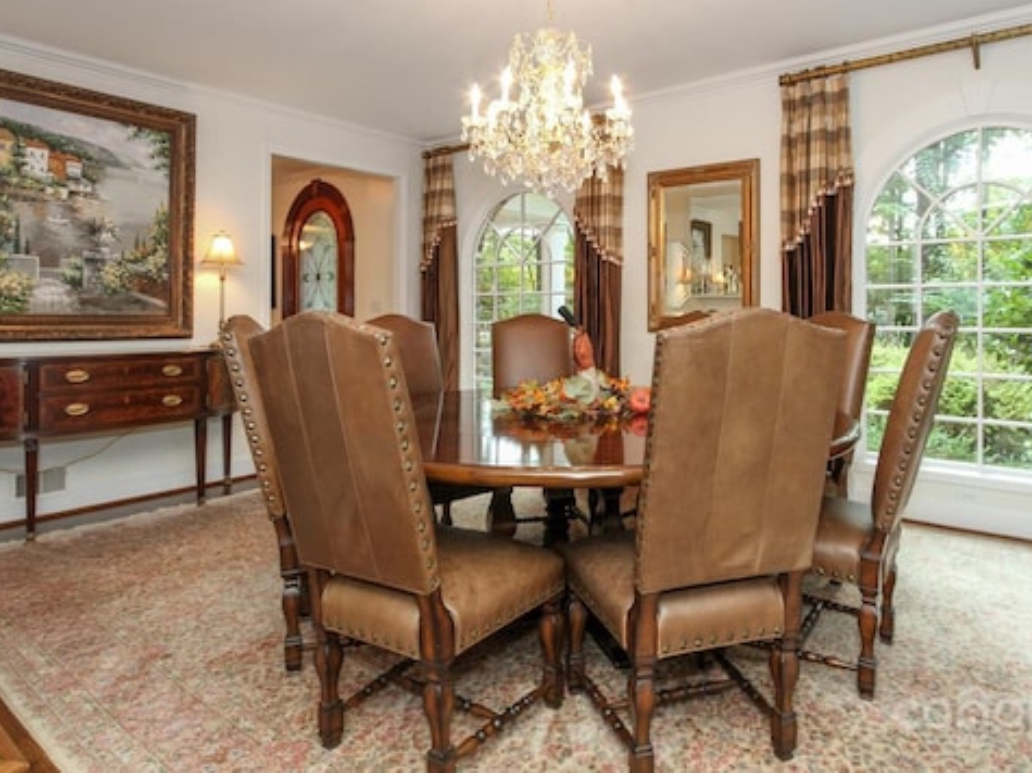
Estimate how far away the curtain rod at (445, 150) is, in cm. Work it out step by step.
Endpoints: (421, 154), (468, 145)
Actual span ≈ 38.6 cm
Span in the image = √((468 - 421)² + (154 - 145)²) = 48 px
Focal length ≈ 690 px
Distance from the camera = focal length × actual span / span in the image = 690 × 38.6 / 48 = 554.9 cm
